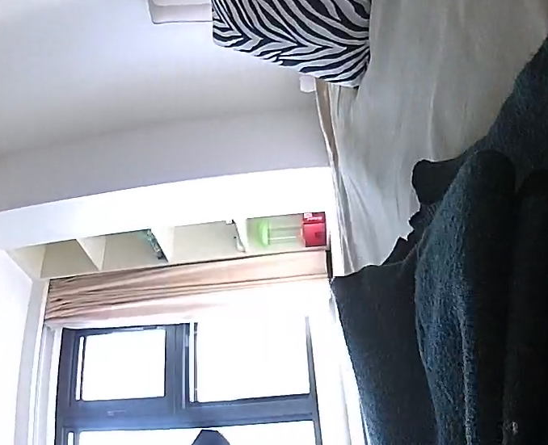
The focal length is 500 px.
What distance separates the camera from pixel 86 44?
1993 mm

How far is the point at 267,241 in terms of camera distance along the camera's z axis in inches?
108.26

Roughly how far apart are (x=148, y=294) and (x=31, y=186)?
2.988 feet

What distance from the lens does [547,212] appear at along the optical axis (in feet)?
0.390

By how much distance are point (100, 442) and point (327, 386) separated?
1.399 metres

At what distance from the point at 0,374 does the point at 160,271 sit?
1.110 meters

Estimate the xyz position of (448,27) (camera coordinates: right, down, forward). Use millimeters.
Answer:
(90, -111, 249)

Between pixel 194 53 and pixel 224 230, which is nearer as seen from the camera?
pixel 194 53

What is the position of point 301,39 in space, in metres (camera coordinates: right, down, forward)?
(0.028, -0.254, 0.661)

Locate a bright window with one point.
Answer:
[194,417]

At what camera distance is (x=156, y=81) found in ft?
7.180

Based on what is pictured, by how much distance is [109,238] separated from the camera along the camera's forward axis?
9.370 ft

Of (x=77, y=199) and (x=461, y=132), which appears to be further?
(x=77, y=199)

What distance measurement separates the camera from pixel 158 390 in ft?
8.902

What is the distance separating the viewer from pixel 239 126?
7.620 feet

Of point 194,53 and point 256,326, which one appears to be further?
point 256,326

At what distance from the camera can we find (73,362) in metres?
2.851

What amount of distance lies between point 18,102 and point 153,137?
74.5cm
